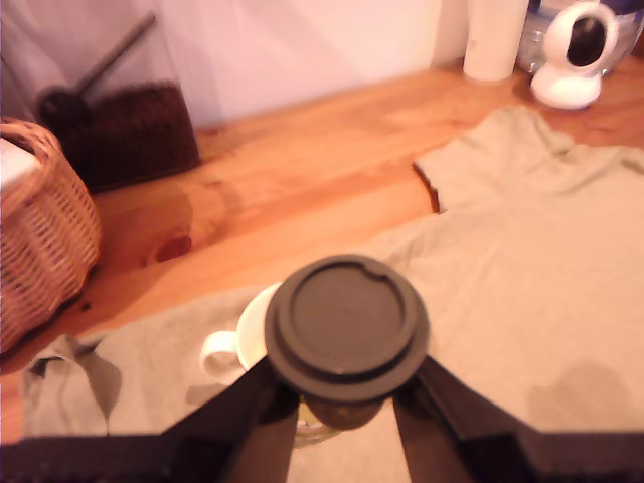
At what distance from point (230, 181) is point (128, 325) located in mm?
213

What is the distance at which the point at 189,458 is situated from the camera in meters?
0.056

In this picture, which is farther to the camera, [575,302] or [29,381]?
[575,302]

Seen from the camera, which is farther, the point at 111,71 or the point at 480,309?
the point at 111,71

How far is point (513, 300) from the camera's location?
1.226 feet

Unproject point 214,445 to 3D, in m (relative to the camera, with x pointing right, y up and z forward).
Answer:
(-0.016, -0.028, 0.064)

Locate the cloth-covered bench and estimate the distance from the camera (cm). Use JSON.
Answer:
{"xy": [302, 180], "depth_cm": 51.3}

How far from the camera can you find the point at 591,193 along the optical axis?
460 millimetres

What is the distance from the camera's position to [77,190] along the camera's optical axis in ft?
1.305

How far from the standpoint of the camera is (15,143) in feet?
1.301

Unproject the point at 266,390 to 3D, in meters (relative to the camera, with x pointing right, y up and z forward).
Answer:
(-0.012, -0.030, 0.093)

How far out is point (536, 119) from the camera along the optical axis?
20.89 inches

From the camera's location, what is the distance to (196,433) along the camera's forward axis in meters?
0.077

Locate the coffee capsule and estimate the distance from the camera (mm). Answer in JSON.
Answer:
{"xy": [347, 331], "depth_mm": 94}

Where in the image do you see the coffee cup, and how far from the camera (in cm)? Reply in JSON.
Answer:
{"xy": [253, 347], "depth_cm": 27.4}

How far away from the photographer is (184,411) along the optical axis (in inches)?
12.64

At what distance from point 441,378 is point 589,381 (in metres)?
0.285

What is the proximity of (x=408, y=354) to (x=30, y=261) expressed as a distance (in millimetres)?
345

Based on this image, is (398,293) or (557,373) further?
(557,373)

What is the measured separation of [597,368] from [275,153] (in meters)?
0.399
